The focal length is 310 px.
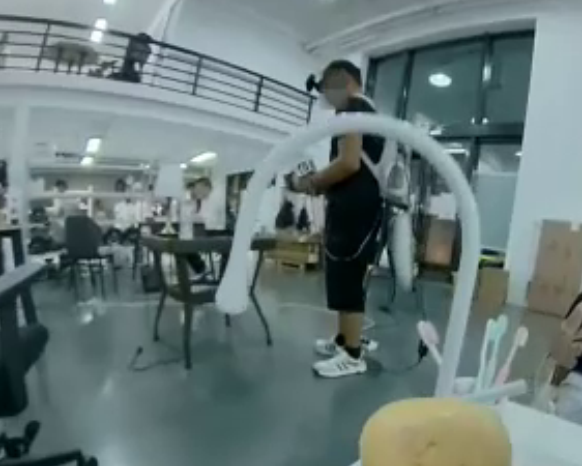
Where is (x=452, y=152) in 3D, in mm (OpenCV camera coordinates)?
(2546, -1490, 4889)

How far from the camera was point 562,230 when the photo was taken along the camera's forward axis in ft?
9.879

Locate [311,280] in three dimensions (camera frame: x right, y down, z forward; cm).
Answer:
(26.4, 63.9, 438.3)

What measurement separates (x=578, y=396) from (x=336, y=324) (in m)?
1.906

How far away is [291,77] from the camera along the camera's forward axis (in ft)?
22.526

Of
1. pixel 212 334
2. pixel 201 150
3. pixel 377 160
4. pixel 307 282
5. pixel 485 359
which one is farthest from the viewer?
pixel 201 150

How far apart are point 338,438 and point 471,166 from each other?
486.4cm

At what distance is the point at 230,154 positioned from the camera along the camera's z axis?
6965mm

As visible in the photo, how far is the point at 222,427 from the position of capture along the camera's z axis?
3.731ft

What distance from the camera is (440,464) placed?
7.1cm

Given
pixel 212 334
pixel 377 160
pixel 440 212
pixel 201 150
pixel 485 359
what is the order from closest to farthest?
pixel 485 359 < pixel 377 160 < pixel 212 334 < pixel 440 212 < pixel 201 150

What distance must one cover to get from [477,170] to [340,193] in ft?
13.361

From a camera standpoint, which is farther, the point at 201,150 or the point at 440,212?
the point at 201,150

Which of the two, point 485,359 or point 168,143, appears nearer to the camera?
point 485,359

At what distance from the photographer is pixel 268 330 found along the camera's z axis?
1.981 m

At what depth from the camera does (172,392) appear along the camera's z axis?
141.3 centimetres

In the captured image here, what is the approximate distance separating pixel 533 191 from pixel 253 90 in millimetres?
5316

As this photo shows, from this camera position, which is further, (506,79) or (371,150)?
(506,79)

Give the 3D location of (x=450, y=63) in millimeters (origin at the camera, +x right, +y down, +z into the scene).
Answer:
(2486, -3201, 5066)

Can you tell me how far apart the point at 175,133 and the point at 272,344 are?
16.843 ft

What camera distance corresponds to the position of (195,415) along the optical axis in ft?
4.020

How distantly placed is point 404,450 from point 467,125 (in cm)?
565.3

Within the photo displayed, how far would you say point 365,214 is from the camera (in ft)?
4.938
